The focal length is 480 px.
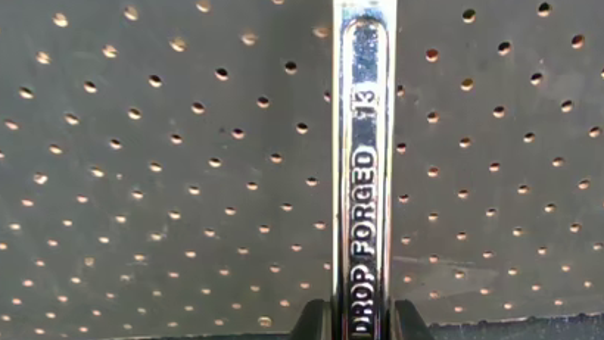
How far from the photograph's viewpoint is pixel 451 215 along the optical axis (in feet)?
0.685

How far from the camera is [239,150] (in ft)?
0.652

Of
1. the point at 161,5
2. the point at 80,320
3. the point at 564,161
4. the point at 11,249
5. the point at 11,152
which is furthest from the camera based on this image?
the point at 80,320

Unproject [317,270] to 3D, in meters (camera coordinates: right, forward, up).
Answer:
(0.008, 0.235, -0.049)

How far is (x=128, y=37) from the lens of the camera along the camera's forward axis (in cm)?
17.4

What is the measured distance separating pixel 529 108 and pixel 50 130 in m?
0.190

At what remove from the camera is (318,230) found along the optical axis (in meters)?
0.220

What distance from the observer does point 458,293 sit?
0.781 ft

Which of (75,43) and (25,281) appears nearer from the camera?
(75,43)

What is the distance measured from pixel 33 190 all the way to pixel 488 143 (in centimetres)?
19.7

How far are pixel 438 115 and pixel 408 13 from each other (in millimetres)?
42

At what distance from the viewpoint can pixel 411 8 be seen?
15.8 cm

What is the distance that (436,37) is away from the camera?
0.534ft

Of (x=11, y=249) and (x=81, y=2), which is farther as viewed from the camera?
(x=11, y=249)

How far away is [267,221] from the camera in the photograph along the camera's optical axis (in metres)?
0.220

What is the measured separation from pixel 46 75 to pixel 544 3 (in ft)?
0.597

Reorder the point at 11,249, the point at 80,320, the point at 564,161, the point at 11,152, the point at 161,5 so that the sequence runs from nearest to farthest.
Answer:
the point at 161,5, the point at 564,161, the point at 11,152, the point at 11,249, the point at 80,320

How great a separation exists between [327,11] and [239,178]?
82 millimetres

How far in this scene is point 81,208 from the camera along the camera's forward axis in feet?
0.738

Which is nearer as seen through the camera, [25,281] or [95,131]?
[95,131]

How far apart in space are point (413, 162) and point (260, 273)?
3.81 inches

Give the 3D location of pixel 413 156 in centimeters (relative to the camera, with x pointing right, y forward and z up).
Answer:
(4.6, 19.3, 0.5)

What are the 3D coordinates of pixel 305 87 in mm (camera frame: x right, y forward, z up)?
(2, 179, 31)
